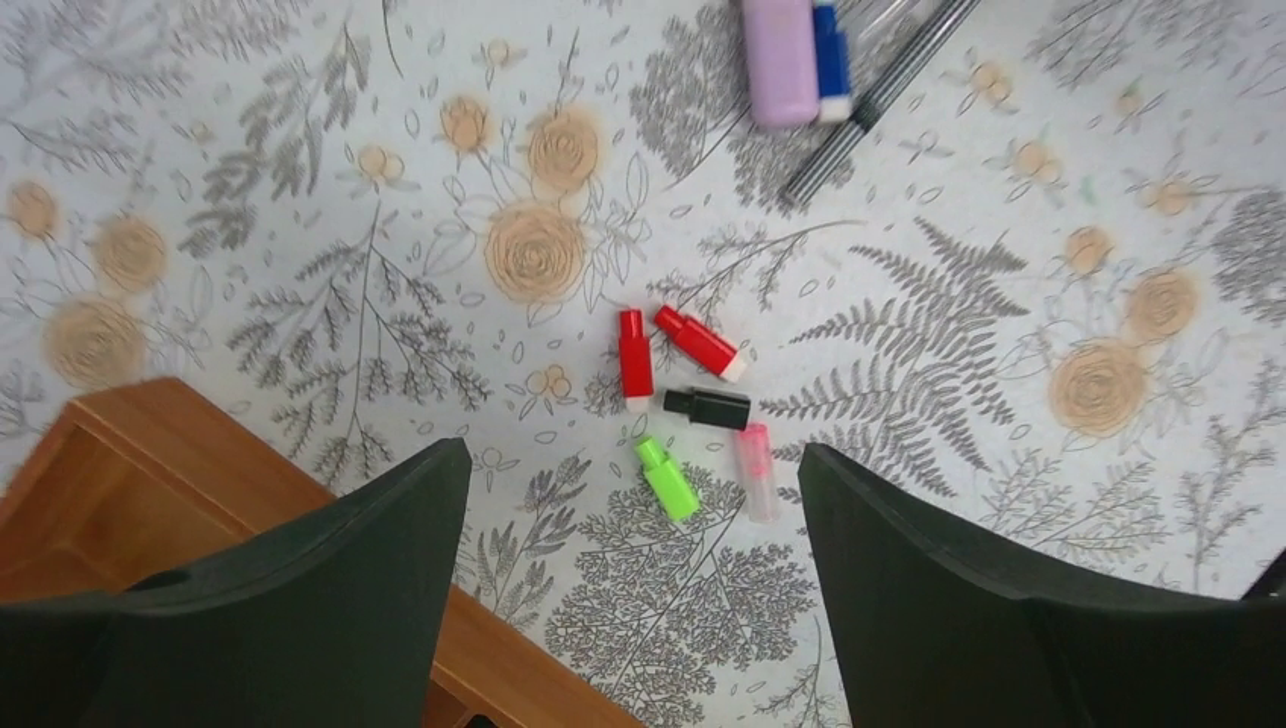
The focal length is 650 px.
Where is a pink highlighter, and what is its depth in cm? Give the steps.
Position in the image: (801, 106)
Edges: (747, 65), (816, 60)
Size in pixels = √((816 − 747)² + (65 − 60)²) = 69 px
True size ≈ 2.5 cm
Depth = focal length × true size ÷ size in pixels = 650 × 2.5 ÷ 69 = 23.6 cm
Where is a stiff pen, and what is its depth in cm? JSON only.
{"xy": [792, 196], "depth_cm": 25.5}
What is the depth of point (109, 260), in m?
0.256
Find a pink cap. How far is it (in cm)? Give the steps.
Position in the image: (752, 439)
Edges: (750, 424), (764, 521)
Size in pixels = √((764 − 750)² + (521 − 424)²) = 98 px
True size ≈ 4.0 cm
Depth = focal length × true size ÷ size in pixels = 650 × 4.0 ÷ 98 = 26.5 cm
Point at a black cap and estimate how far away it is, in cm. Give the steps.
Position in the image: (712, 408)
Edges: (665, 399), (748, 414)
Size in pixels = √((748 − 665)² + (414 − 399)²) = 84 px
True size ≈ 3.3 cm
Depth = focal length × true size ÷ size in pixels = 650 × 3.3 ÷ 84 = 25.5 cm
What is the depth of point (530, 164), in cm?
25.2
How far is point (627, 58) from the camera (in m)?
0.247
